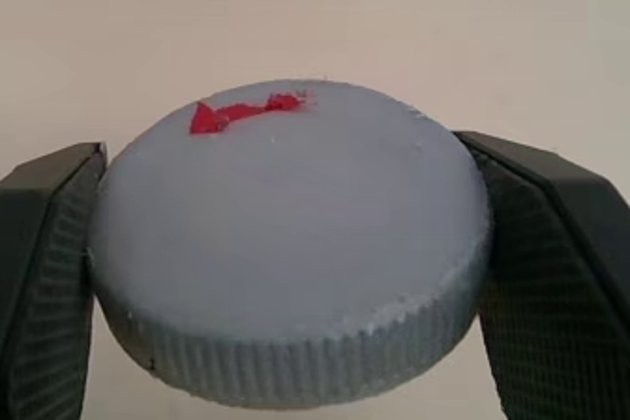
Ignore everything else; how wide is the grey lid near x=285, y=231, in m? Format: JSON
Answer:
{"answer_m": 0.04}
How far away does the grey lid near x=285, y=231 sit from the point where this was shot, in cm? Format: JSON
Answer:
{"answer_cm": 8}
